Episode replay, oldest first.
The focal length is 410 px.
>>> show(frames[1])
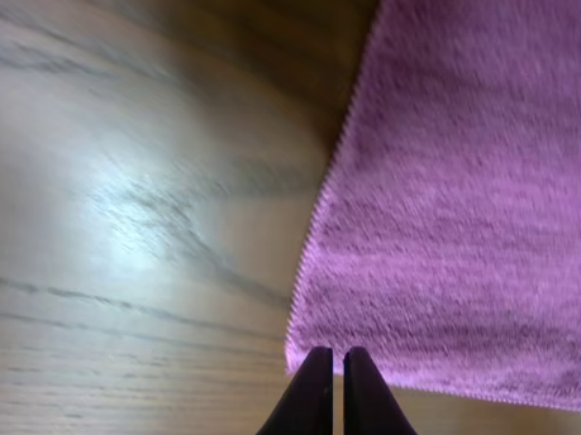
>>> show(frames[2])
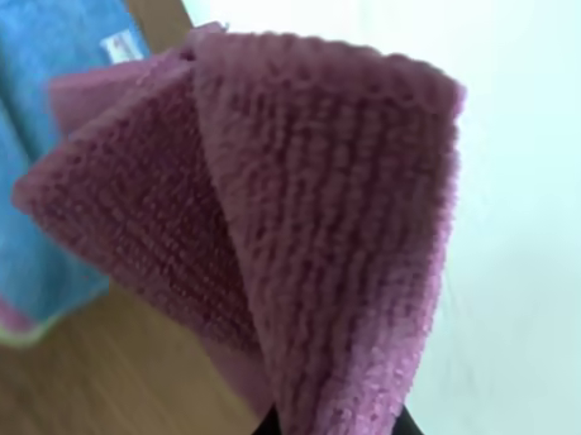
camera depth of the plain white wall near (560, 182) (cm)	34.9
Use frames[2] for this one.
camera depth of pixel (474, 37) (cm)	32.1
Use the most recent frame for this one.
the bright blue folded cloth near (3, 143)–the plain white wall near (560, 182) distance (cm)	40.2
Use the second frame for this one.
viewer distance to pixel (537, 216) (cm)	37.4
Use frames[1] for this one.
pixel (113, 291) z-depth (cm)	13.9
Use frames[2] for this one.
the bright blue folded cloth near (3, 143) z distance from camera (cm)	19.7
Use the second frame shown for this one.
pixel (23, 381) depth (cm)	26.1
